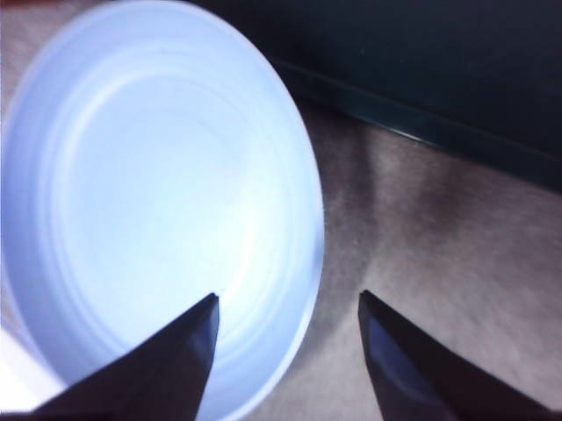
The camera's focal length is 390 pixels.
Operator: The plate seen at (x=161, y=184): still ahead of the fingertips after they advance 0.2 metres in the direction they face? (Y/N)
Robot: N
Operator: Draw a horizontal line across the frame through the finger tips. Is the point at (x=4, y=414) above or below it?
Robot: below
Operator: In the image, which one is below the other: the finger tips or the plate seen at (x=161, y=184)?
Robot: the finger tips
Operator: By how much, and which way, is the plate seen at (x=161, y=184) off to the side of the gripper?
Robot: 6.6 centimetres to the left
